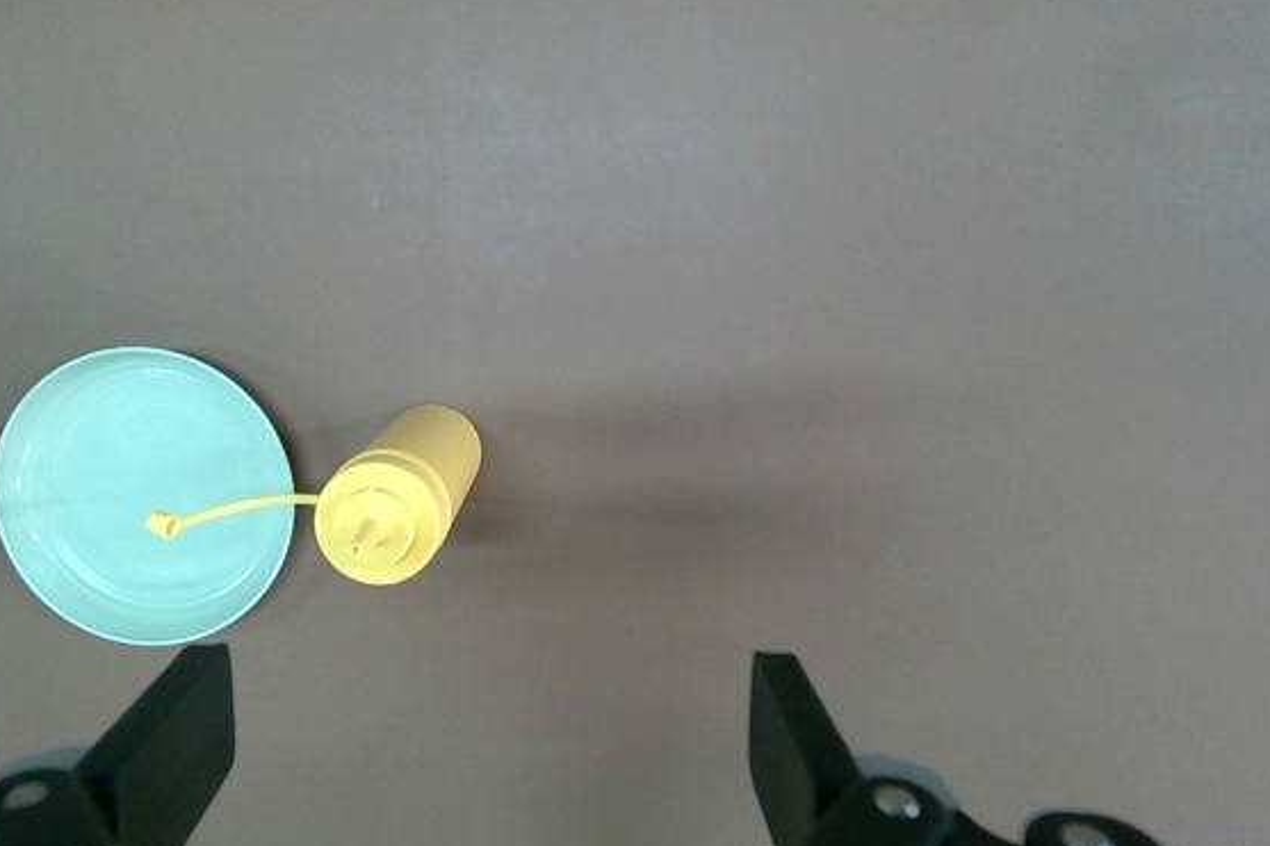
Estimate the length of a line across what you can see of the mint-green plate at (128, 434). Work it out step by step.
Physical size ≈ 19.7 cm
Opposite edges: (143, 347), (143, 644)
Apparent size = 644 − 347 = 297 px
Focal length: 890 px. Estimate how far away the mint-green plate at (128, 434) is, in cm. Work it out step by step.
Distance from the camera = focal length × physical size / apparent size = 890 × 19.7 / 297 = 59.0 cm
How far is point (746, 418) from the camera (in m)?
0.575
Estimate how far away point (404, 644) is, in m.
0.599
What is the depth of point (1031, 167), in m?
0.556
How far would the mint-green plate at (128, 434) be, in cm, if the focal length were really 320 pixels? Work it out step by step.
Distance from the camera = focal length × physical size / apparent size = 320 × 19.7 / 297 = 21.2 cm
